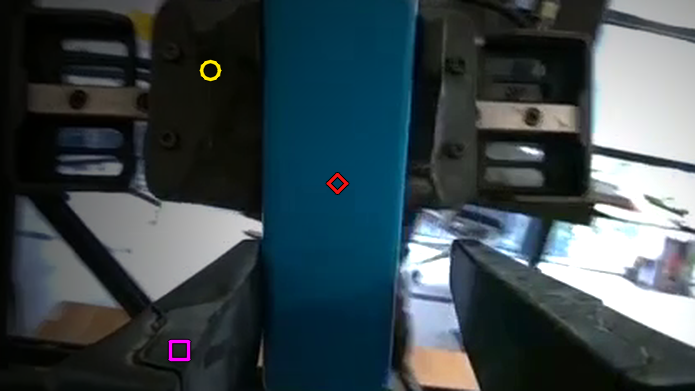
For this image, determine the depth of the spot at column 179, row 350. The distance from the camera to the spot at column 179, row 350 comes out to 2.5 inches.
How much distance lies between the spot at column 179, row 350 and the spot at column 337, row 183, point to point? The spot at column 179, row 350 and the spot at column 337, row 183 are 1.8 inches apart.
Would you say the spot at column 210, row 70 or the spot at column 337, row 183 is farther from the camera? Between the spot at column 210, row 70 and the spot at column 337, row 183, the more distant from the lens is the spot at column 210, row 70.
